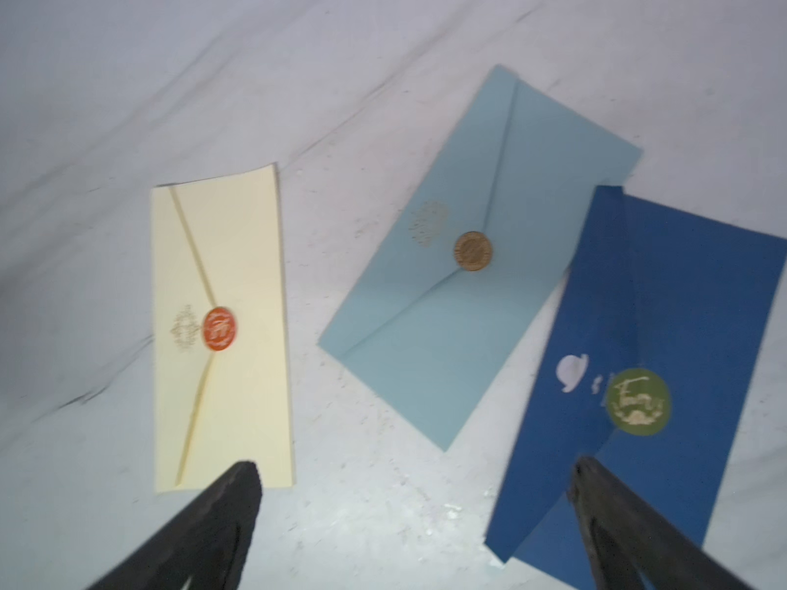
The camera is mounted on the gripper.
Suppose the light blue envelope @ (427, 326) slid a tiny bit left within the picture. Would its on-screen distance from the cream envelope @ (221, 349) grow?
no
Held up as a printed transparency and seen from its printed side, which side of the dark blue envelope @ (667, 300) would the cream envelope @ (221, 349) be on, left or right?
left
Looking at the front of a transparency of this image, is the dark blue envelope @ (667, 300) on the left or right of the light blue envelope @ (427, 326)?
right
